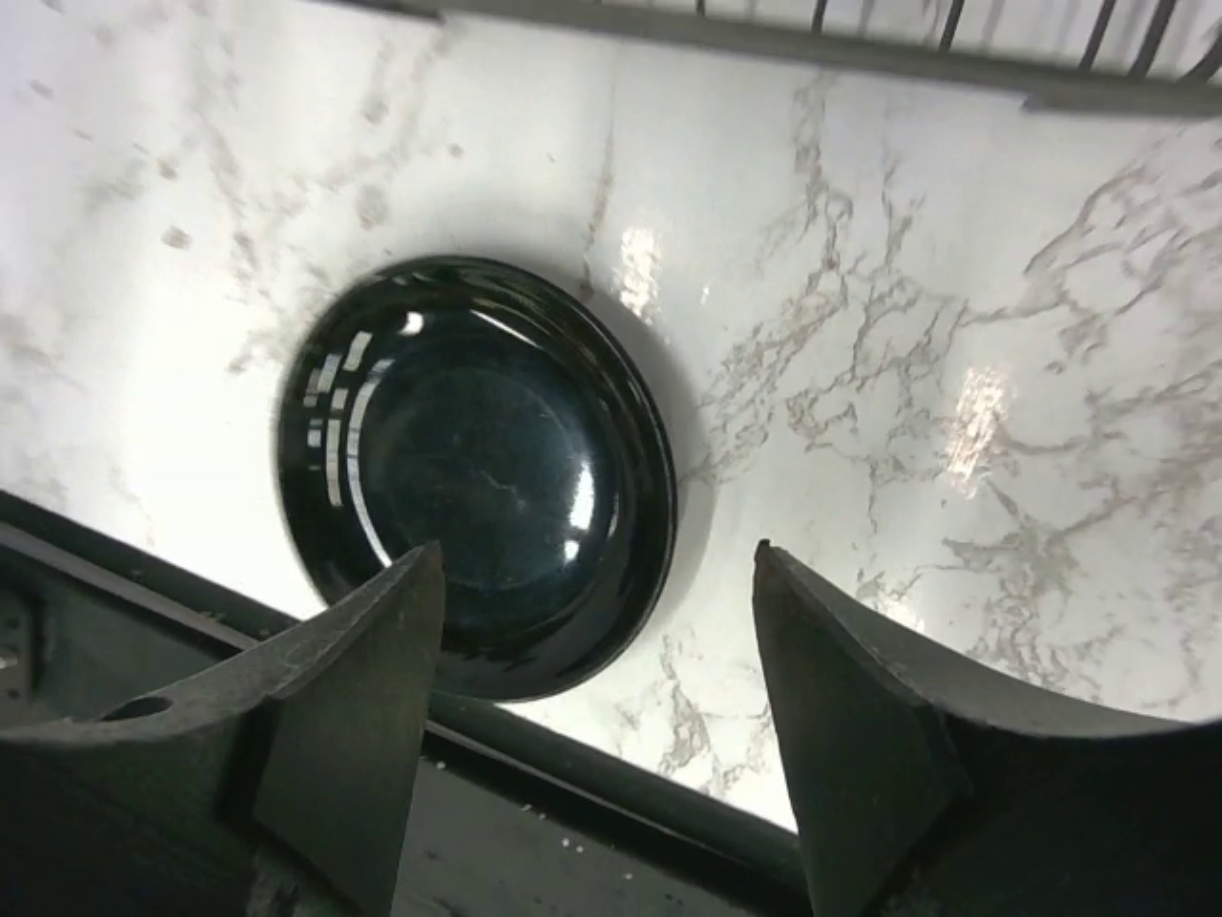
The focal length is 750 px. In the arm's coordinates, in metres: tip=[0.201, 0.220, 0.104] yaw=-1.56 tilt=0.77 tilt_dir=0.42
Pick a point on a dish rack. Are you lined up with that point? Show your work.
Dish rack: pixel (1142, 58)
Spot straight below the gripper: (705, 477)
Offset right in the picture ≈ 0.105 m
Offset up in the picture ≈ 0.110 m
Picture right, in the arm's axes = (cos(yaw), sin(yaw)) = (cos(-1.56), sin(-1.56)) = (0.011, -1.000)
Picture up, in the arm's axes = (-sin(yaw), cos(yaw)) = (1.000, 0.011)
Move = offset right · picture right + offset up · picture up = 0.105 · (0.011, -1.000) + 0.110 · (1.000, 0.011) = (0.111, -0.104) m
New position = tip + move = (0.201, 0.220) + (0.111, -0.104) = (0.312, 0.116) m
Distance to move = √(0.111² + (-0.104)²) = 0.152 m
Lined up (within 0.02 m)? 0.152 ≥ 0.02, so no
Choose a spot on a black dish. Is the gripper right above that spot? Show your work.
Black dish: pixel (464, 411)
Spot straight below the gripper: (705, 477)
Offset right in the picture ≈ -0.081 m
Offset up in the picture ≈ 0.019 m
Picture right, in the arm's axes = (cos(yaw), sin(yaw)) = (cos(-1.56), sin(-1.56)) = (0.011, -1.000)
Picture up, in the arm's axes = (-sin(yaw), cos(yaw)) = (1.000, 0.011)
Move = offset right · picture right + offset up · picture up = -0.081 · (0.011, -1.000) + 0.019 · (1.000, 0.011) = (0.018, 0.081) m
New position = tip + move = (0.201, 0.220) + (0.018, 0.081) = (0.219, 0.301) m
Distance to move = √(0.018² + 0.081²) = 0.083 m
Lined up (within 0.02 m)? 0.083 ≥ 0.02, so no
